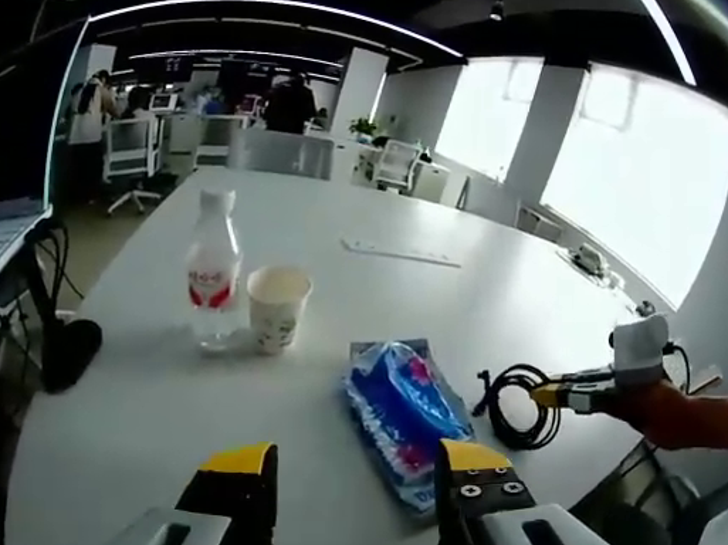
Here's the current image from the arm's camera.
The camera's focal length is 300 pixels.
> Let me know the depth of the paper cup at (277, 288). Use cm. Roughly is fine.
33 cm
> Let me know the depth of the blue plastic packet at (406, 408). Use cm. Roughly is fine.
27 cm
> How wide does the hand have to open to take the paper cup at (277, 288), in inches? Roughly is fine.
2 in
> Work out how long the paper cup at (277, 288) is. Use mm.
96 mm
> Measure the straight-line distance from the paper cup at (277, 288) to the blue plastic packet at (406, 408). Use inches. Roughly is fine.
8 in
